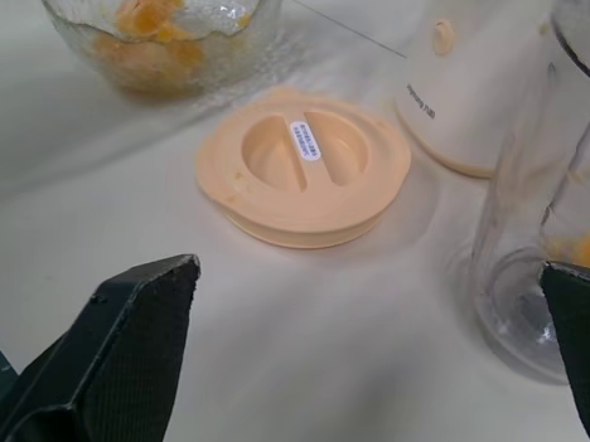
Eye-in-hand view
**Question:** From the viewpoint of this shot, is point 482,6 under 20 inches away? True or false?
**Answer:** true

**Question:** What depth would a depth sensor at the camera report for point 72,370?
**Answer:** 2.4 inches

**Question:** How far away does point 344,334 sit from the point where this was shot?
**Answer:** 10.3 inches

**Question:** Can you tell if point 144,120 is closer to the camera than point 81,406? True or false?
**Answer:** false

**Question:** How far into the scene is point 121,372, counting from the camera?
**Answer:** 2.6 inches

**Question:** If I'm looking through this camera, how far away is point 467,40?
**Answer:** 11.8 inches

